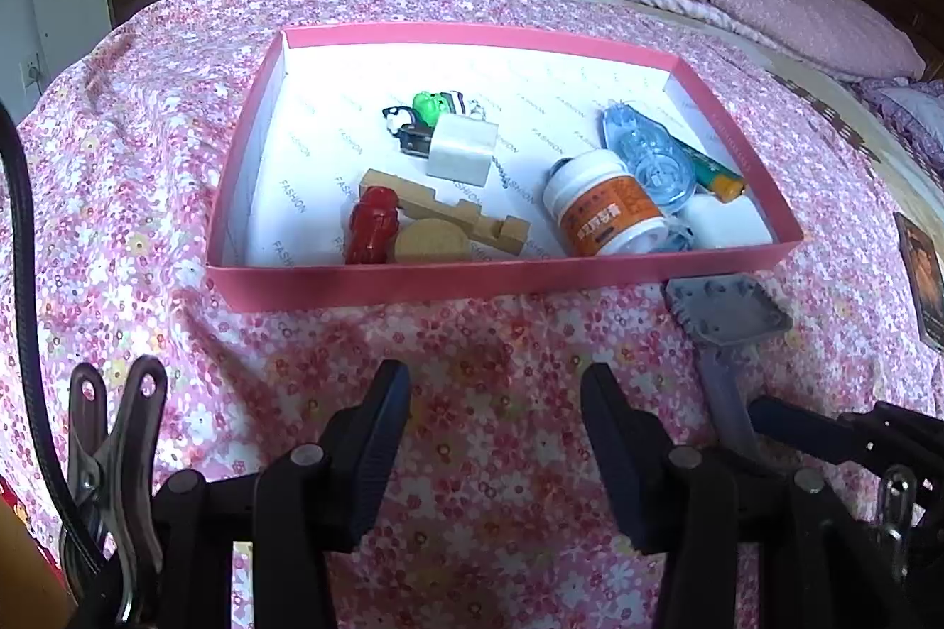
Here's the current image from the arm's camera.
estimated depth of the orange label seen at (606,205): 166 mm
the orange label seen at (606,205) estimated length: 38 mm
the white charger seen at (464,148) z-depth: 189 mm
lens-to-box seen at (503,283) distance: 167 mm
